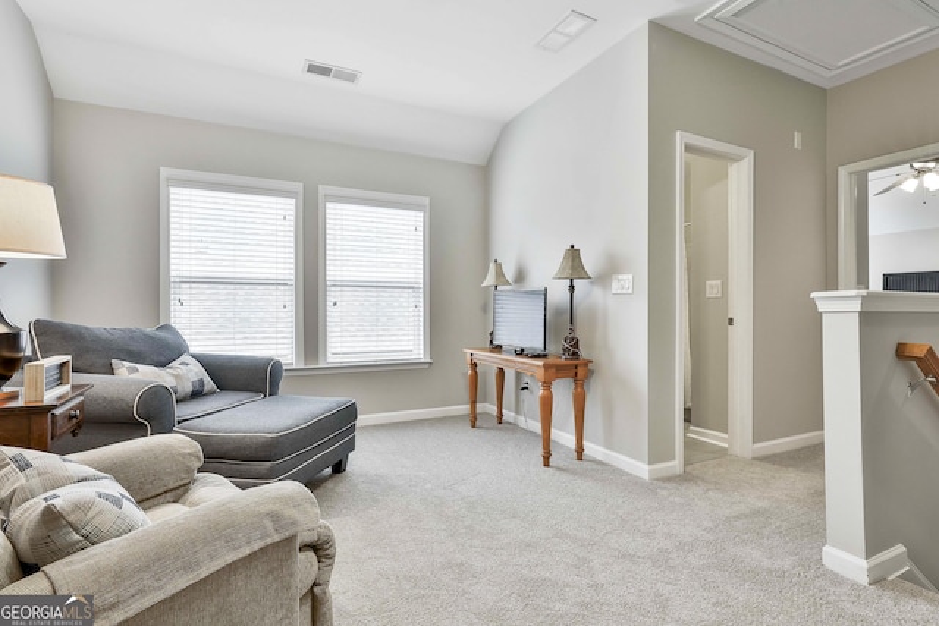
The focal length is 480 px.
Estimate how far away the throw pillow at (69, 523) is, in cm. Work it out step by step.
Edges: (11, 543), (131, 496)
True size: about 21.6 cm
Size in pixels = sqrt((131 - 11)^2 + (543 - 496)^2) = 129 px
Distance = focal length * true size / size in pixels = 480 * 21.6 / 129 = 80.4 cm
